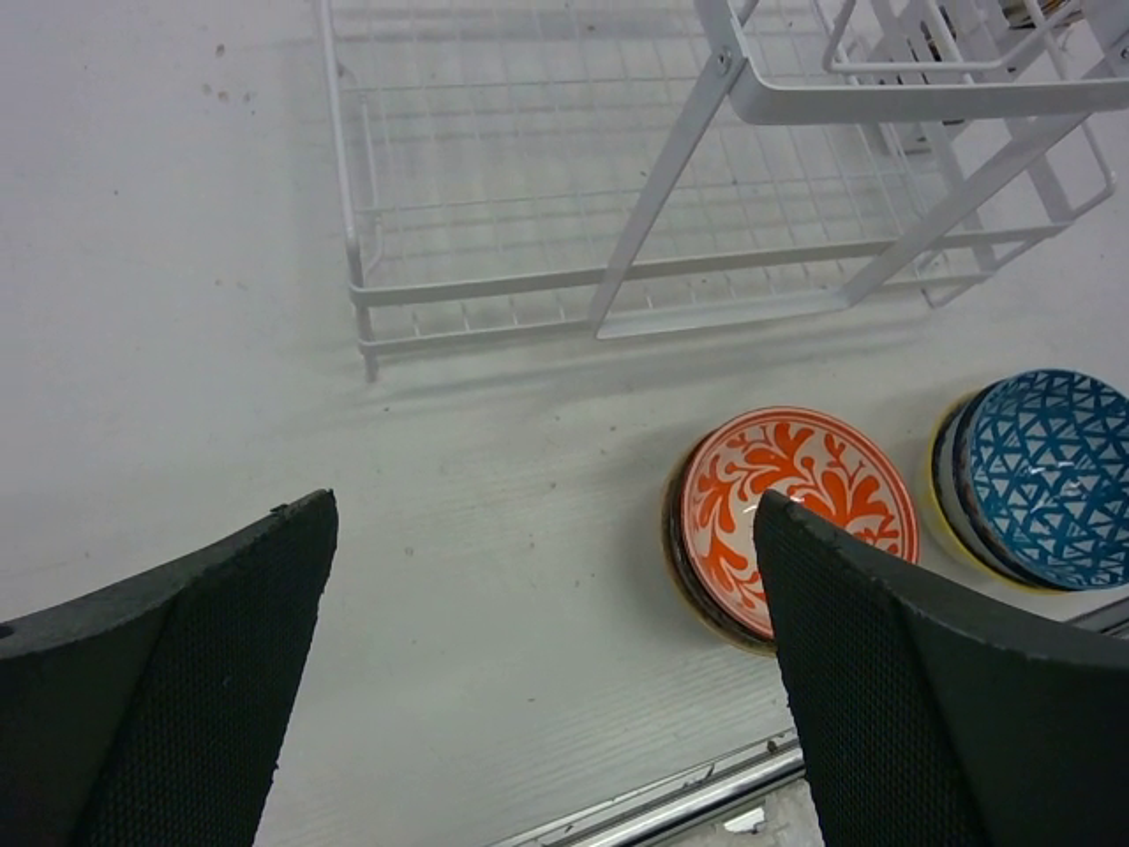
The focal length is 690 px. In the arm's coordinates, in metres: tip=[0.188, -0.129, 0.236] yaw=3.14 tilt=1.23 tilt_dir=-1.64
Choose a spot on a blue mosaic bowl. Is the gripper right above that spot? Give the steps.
Blue mosaic bowl: pixel (1045, 449)
Going straight down, the gripper lands at: (475, 637)
Error right in the picture: about 0.327 m
Error up in the picture: about 0.107 m
Picture right, in the arm's axes = (cos(yaw), sin(yaw)) = (cos(3.14), sin(3.14)) = (-1.000, 0.002)
Picture up, in the arm's axes = (-sin(yaw), cos(yaw)) = (-0.002, -1.000)
Move = error right * picture right + error up * picture up = 0.327 * (-1.000, 0.002) + 0.107 * (-0.002, -1.000) = (-0.327, -0.106) m
Target = tip + move = (0.188, -0.129) + (-0.327, -0.106) = (-0.139, -0.235) m
Length of the move = sqrt((-0.327)^2 + (-0.106)^2) = 0.344 m
Lined up (within 0.02 m)? 0.344 >= 0.02, so no
